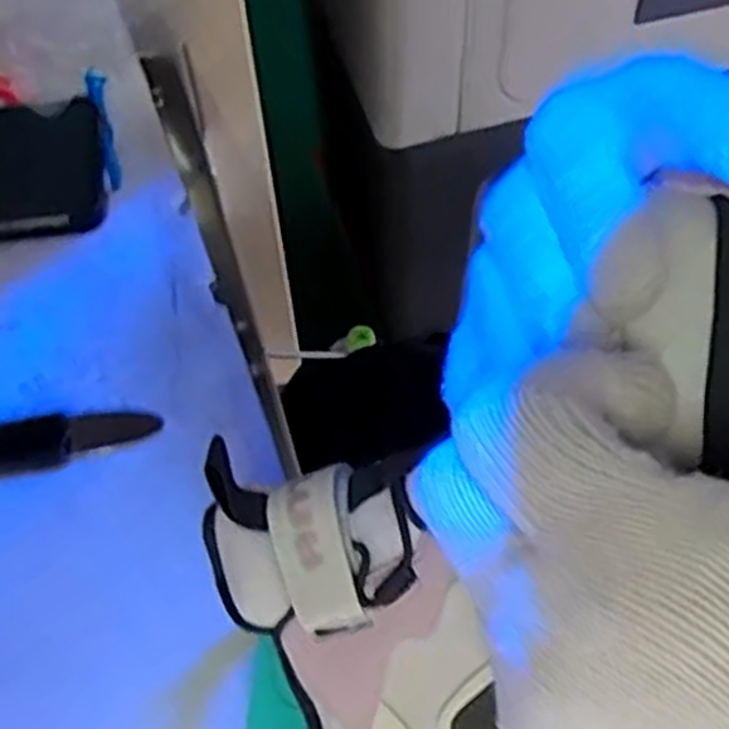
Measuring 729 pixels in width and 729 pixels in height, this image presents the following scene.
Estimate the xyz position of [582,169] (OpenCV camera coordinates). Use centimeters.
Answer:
(5.2, -4.6, 22.2)

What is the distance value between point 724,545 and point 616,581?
23 mm

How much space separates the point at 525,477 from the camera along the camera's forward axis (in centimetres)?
18.4

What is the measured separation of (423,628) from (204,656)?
0.383ft

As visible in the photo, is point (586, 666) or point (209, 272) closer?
point (586, 666)

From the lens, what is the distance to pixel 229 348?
423 millimetres

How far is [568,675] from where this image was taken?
0.570ft

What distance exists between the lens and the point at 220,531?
11.21 inches

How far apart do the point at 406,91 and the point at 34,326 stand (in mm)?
450

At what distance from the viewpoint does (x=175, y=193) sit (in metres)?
0.474

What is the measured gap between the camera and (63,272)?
452mm

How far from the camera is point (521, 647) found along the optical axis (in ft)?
0.609

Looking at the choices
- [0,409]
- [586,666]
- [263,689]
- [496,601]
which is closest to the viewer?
[586,666]

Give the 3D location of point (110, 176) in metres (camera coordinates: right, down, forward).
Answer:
(-0.125, -0.092, 0.472)

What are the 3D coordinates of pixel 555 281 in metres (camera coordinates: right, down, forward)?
(0.048, -0.020, 0.231)

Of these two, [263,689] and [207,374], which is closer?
[263,689]

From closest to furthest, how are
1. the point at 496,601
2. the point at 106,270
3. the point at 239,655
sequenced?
the point at 496,601 → the point at 239,655 → the point at 106,270

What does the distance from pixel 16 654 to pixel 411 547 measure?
180 mm

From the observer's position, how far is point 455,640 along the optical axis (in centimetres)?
26.0

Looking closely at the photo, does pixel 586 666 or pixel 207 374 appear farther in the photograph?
pixel 207 374

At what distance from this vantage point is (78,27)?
1.553 ft

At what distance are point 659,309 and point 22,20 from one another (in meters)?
0.373

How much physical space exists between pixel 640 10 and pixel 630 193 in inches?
25.03
